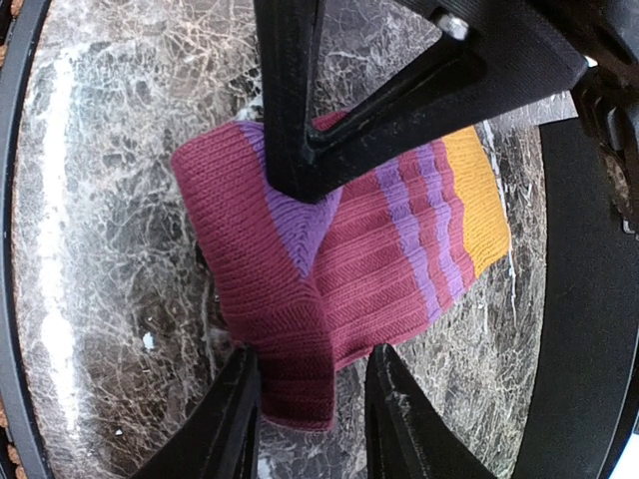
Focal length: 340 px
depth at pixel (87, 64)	8.0cm
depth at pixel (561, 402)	18.4cm
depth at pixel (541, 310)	20.4cm
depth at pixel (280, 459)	11.2cm
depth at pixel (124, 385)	8.7cm
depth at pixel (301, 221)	9.5cm
